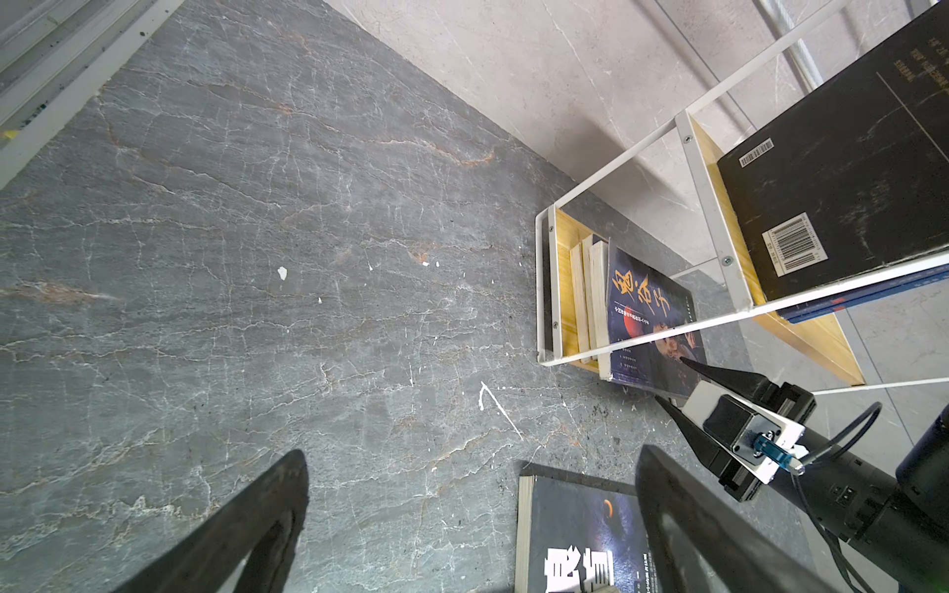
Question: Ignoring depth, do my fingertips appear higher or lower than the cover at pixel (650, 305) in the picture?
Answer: Lower.

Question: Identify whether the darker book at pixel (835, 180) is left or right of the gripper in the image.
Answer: Right.

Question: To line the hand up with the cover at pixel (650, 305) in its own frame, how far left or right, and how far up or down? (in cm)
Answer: Right 21 cm; down 11 cm.

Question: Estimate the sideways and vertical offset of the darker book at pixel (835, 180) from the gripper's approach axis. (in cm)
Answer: Right 25 cm; up 4 cm.

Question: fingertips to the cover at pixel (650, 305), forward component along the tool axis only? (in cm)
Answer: Approx. 28 cm.

